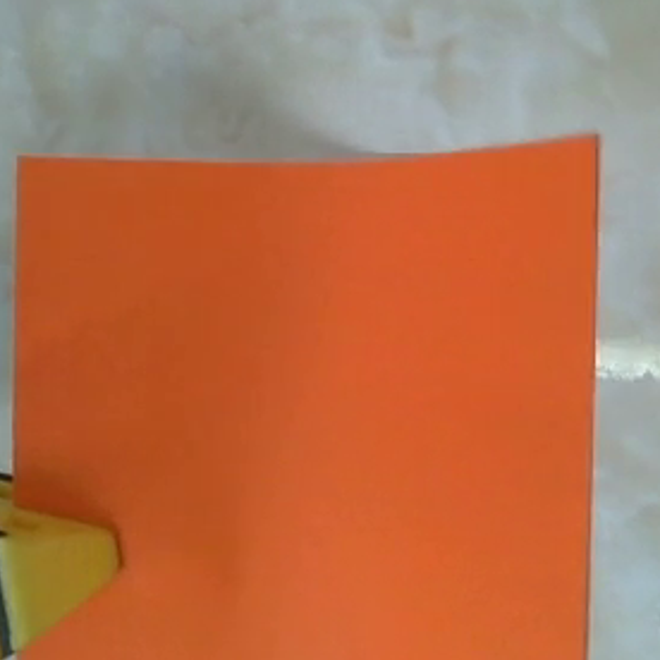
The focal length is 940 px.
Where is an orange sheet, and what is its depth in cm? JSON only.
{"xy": [309, 376], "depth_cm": 30.4}
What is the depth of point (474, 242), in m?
0.268
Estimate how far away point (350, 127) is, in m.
0.306
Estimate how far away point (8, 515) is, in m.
0.274
